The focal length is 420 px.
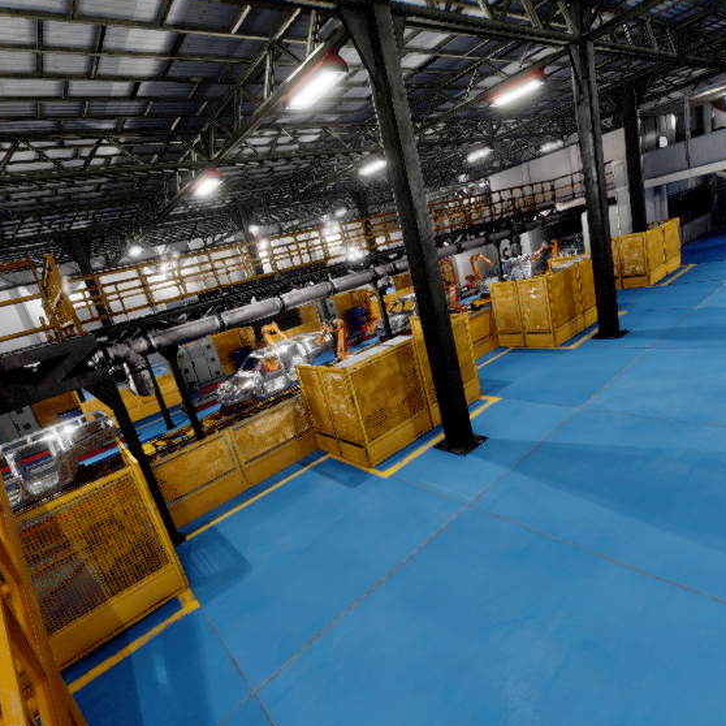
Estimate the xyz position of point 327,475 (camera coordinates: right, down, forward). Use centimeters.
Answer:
(-79, 244, 896)

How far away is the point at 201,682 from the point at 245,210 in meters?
20.5

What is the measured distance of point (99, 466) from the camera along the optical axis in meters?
12.4

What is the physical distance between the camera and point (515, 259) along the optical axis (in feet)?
78.8

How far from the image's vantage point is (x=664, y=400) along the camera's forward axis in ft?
28.6

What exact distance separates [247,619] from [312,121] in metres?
15.3

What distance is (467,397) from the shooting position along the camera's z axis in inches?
425

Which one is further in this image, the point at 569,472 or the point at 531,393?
the point at 531,393

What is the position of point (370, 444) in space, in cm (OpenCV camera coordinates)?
(13, 172, 878)

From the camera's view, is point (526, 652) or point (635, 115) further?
point (635, 115)

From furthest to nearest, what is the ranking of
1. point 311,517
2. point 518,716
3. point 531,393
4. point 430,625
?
point 531,393 > point 311,517 > point 430,625 > point 518,716

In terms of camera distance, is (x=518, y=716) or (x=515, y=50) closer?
(x=518, y=716)

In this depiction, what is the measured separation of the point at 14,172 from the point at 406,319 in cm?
1444

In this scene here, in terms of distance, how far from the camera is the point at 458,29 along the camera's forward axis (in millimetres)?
8449

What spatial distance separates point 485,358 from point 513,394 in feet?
11.5

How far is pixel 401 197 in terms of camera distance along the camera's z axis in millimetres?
7603

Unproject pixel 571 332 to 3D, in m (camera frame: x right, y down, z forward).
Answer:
(6.85, -1.00, 14.09)

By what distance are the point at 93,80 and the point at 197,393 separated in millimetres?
13585

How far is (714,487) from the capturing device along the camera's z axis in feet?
19.9

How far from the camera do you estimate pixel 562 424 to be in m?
8.71

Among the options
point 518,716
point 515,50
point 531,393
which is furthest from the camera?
point 515,50

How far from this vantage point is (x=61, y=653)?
17.9 feet

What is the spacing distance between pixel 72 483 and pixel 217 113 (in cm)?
1113
